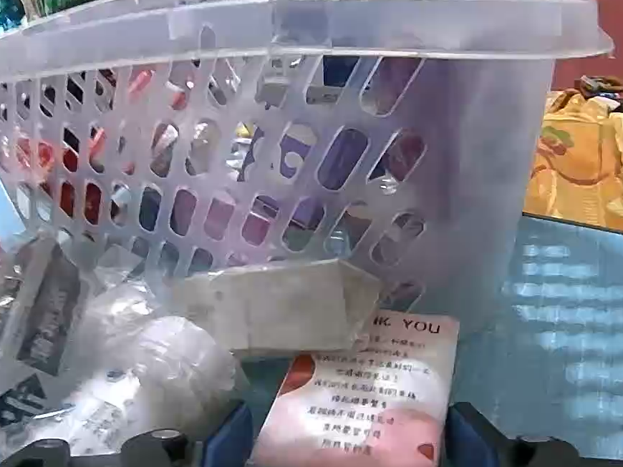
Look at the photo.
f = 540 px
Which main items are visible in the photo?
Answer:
A plastic basket, a printed card, a pale wrapped block, clear plastic packaging and yellow-orange material.
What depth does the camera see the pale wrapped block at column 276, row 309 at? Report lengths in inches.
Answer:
6.4
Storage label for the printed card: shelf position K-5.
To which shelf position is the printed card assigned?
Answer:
Shelf position K-5.
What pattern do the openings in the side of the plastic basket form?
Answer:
The openings form rows of slanted, rounded slots.
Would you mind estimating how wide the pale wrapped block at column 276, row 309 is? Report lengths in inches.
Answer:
1.1
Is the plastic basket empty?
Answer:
No, the basket contains various items that are visible through its openings.
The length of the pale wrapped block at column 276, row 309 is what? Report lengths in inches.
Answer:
2.6
